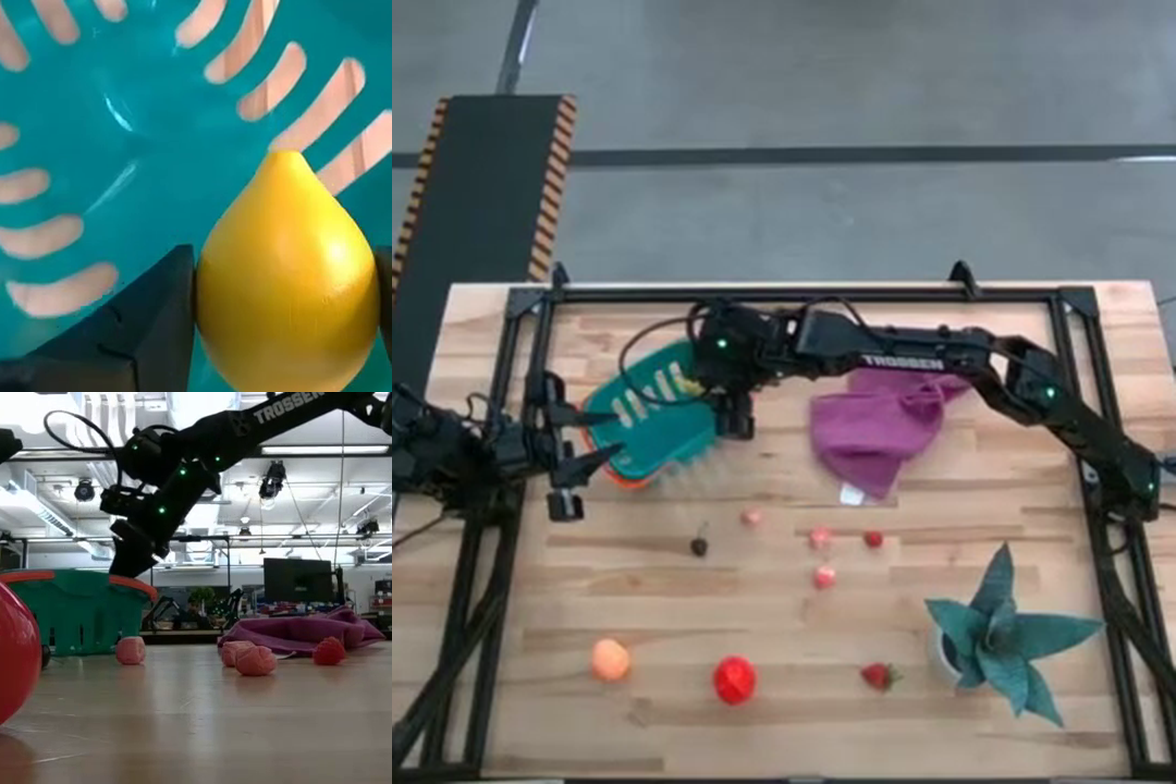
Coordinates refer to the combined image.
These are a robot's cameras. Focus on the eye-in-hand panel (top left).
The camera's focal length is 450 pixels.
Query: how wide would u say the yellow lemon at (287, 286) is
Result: Maybe 4.4 centimeters.
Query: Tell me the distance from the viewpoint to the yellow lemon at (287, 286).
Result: The depth is 8.7 centimeters.
